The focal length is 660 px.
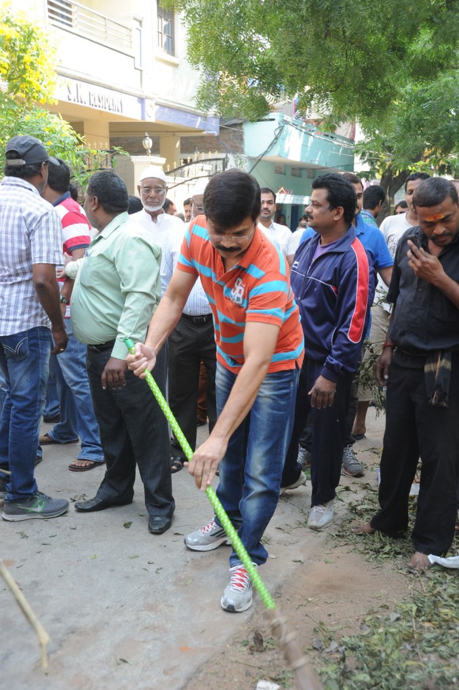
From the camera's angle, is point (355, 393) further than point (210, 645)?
Yes

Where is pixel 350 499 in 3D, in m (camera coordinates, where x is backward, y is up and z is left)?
(-4.81, -1.13, -0.89)

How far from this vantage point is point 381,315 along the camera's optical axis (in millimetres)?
6105

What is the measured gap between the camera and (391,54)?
5754 mm

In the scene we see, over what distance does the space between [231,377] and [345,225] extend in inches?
53.7

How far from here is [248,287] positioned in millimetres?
3051

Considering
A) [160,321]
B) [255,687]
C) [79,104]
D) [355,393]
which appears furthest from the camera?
[79,104]

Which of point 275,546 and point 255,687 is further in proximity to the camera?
point 275,546

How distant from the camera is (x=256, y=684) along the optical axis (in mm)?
2781

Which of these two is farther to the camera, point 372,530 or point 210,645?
point 372,530

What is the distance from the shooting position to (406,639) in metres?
3.07

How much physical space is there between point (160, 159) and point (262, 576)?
10076 mm

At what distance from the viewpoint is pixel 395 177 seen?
1864 centimetres

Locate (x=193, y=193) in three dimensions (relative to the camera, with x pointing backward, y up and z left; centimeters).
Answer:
(-620, 143, 34)

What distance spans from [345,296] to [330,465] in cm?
110

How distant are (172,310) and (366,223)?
2.46 metres

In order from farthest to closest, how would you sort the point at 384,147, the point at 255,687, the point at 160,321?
the point at 384,147 > the point at 160,321 > the point at 255,687

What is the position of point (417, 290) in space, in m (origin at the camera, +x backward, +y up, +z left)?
(-3.66, 0.30, -1.05)

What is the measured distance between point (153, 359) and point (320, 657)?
158 centimetres

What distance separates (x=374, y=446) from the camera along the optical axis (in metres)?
6.04

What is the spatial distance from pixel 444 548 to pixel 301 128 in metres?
19.9

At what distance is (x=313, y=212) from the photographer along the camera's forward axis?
4160 mm

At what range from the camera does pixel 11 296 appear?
4102 mm
